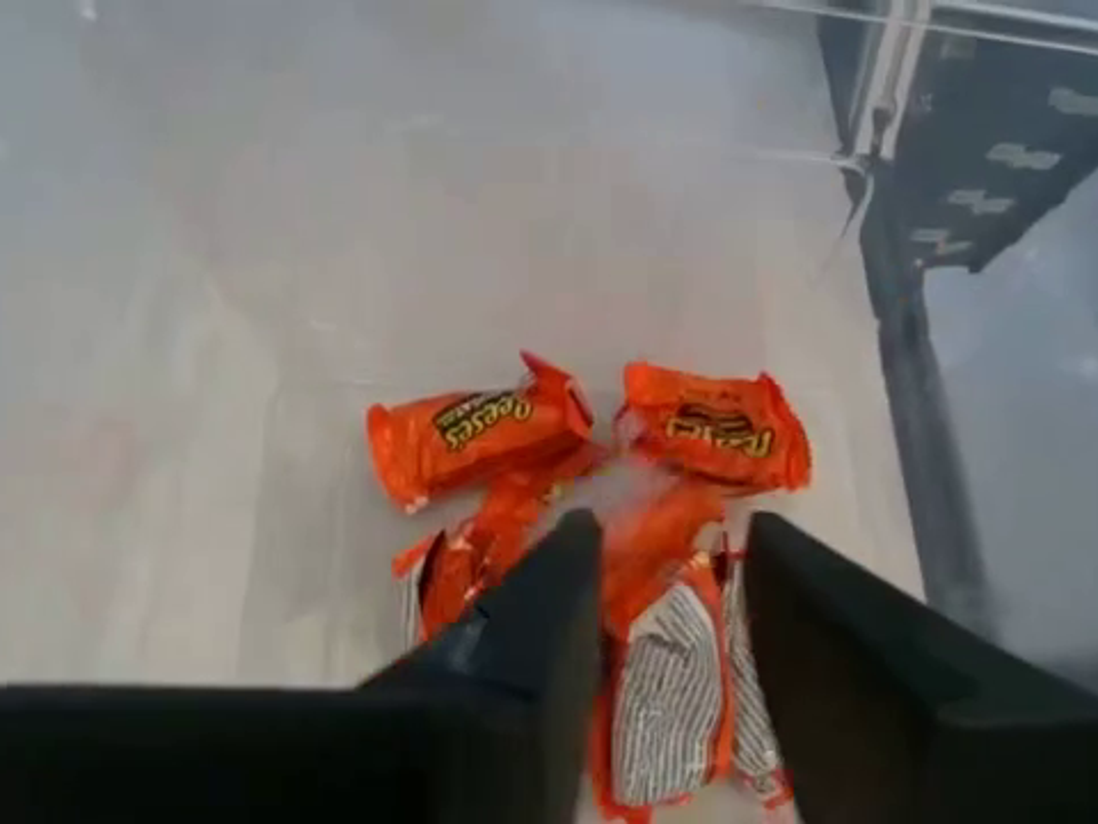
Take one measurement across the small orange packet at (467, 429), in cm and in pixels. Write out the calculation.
True span ≈ 6.9 cm
Endpoints: (376, 465), (576, 387)
Span in the image = √((576 - 376)² + (465 - 387)²) = 215 px
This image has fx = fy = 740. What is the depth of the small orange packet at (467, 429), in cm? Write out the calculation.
Distance from the camera = focal length × true span / span in the image = 740 × 6.9 / 215 = 23.7 cm
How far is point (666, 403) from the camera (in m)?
0.251
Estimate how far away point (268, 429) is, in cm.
23.9
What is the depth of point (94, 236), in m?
0.254
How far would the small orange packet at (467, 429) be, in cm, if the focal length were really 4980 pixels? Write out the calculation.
Distance from the camera = focal length × true span / span in the image = 4980 × 6.9 / 215 = 159.8 cm
